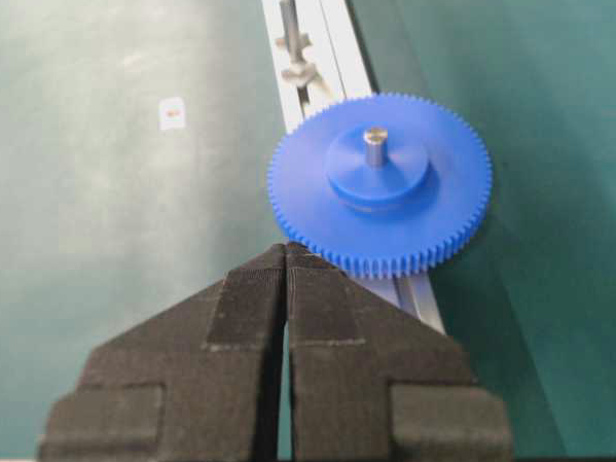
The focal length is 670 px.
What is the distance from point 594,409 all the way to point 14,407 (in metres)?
0.304

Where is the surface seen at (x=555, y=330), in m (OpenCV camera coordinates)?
(0.130, 0.052, 0.350)

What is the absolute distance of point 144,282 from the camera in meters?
0.402

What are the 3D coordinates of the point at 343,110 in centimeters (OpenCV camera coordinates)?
(2.0, -6.8, 37.8)

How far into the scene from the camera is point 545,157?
1.365ft

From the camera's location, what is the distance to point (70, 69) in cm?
52.9

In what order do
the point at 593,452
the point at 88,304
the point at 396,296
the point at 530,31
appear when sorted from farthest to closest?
the point at 530,31 → the point at 88,304 → the point at 396,296 → the point at 593,452

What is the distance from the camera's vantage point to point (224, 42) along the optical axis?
0.522 metres

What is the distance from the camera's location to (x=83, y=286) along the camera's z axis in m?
0.407

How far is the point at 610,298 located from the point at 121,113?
13.72 inches

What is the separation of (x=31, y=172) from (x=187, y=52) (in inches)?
5.87

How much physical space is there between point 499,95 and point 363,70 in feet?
0.303

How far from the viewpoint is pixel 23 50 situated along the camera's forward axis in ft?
1.809

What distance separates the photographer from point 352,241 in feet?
1.067

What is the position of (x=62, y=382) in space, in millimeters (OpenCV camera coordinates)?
(-138, 85, 371)

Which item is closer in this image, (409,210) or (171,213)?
(409,210)

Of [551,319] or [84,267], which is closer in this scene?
[551,319]

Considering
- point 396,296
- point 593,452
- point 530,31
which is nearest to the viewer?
point 593,452

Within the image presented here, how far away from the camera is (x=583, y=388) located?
33.0 centimetres

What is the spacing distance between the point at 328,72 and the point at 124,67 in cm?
17.3

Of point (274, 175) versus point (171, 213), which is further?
point (171, 213)

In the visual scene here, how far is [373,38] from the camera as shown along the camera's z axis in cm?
49.9

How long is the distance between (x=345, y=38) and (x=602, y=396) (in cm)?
28.5
